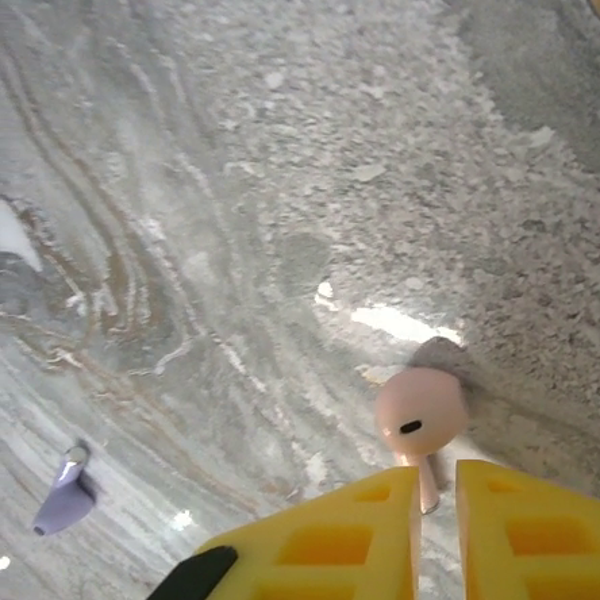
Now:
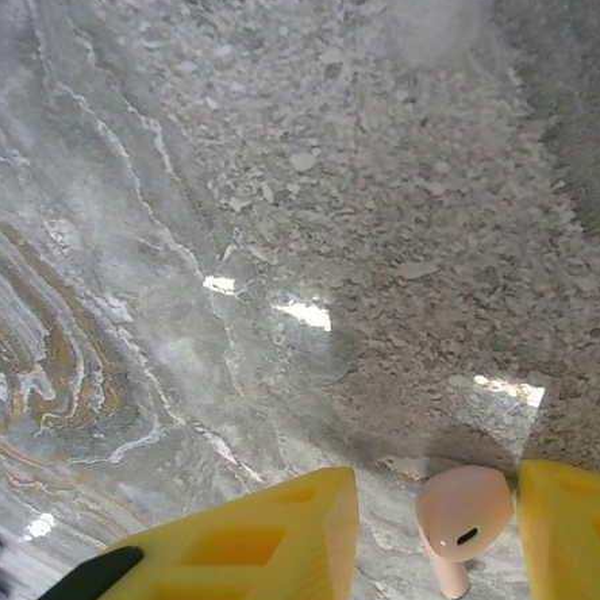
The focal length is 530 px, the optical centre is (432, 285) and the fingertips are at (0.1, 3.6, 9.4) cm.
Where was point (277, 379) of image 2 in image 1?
[270, 288]
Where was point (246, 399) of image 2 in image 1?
[248, 309]
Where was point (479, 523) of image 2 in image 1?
[425, 418]
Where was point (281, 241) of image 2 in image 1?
[264, 155]
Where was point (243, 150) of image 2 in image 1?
[231, 75]
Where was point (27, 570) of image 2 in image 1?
[106, 478]
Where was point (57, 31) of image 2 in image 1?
out of view
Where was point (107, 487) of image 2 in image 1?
[155, 397]
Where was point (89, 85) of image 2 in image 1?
[126, 35]
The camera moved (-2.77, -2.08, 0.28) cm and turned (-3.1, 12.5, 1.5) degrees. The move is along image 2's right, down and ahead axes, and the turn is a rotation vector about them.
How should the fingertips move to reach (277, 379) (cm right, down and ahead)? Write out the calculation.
In image 1: (270, 288)
Lens distortion: small
Corrected for the turn = (270, 288) rotated by (3.1, -12.5, -1.5) degrees = (132, 264)
Shift in x = 132 - 277 = -145 px
Pixels from centre = 132 - 432 = -300 px
Depth = (focal length · move right - pixels from centre · move ahead) / shift = (530 · (-2.77) - (-300) · 0.28) / (-145) = (-1468.1 - (-84)) / (-145) = -1384.1 / (-145) = 9.5 cm
Right of the camera = (x - centre x) · depth / focal length = (277 - 432) · 9.5 / 530 = -2.8 cm
Down from the camera = (y - centre y) · depth / focal length = (379 - 285) · 9.5 / 530 = 1.7 cm
From the fingertips = (right, down, depth) - fingertips = (-2.8, 1.7, 9.5) - (0.1, 3.6, 9.4) = (-2.9, -1.9, 0.1) cm
Would closing now pinch that exact spot? maybe
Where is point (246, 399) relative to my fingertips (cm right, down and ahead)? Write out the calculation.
In image 1: (248, 309)
Lens distortion: small
Corrected for the turn = (248, 309) rotated by (3.1, -12.5, -1.5) degrees = (106, 288)
Shift in x = 106 - 246 = -140 px
Pixels from centre = 106 - 432 = -326 px
Depth = (focal length · move right - pixels from centre · move ahead) / shift = (530 · (-2.77) - (-326) · 0.28) / (-140) = (-1468.1 - (-91.28)) / (-140) = -1376.82 / (-140) = 9.8 cm
Right of the camera = (x - centre x) · depth / focal length = (246 - 432) · 9.8 / 530 = -3.4 cm
Down from the camera = (y - centre y) · depth / focal length = (399 - 285) · 9.8 / 530 = 2.1 cm
From the fingertips = (right, down, depth) - fingertips = (-3.4, 2.1, 9.8) - (0.1, 3.6, 9.4) = (-3.5, -1.5, 0.4) cm
Would closing now pinch that exact spot? maybe
